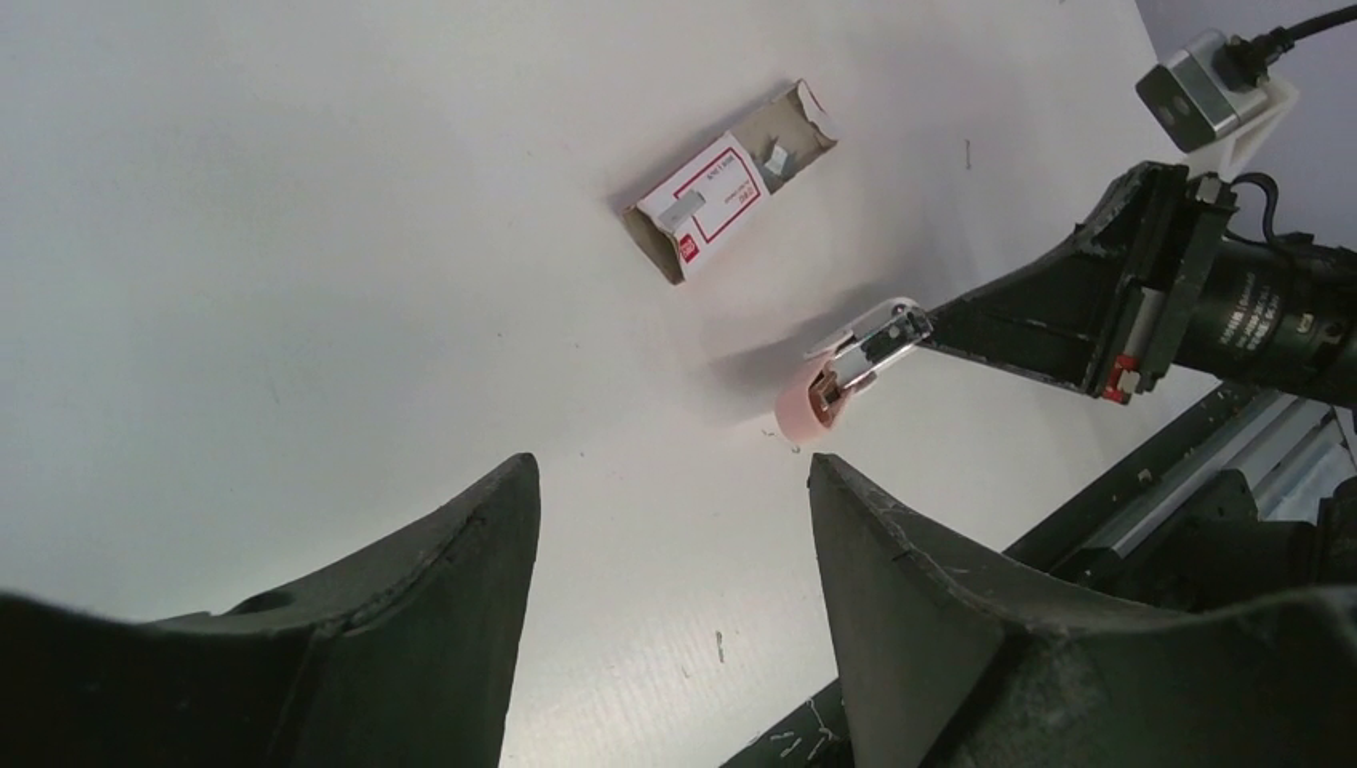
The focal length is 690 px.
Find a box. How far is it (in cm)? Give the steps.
Position in the image: (690, 215)
Opposite edges: (708, 146), (756, 208)
Size in pixels = √((756 - 708)² + (208 - 146)²) = 78 px
Physical size ≈ 3.5 cm
Distance from the camera = focal length × physical size / size in pixels = 690 × 3.5 / 78 = 31.0 cm
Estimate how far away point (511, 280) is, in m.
0.267
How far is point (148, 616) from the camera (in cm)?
19.5
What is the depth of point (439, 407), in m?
0.245
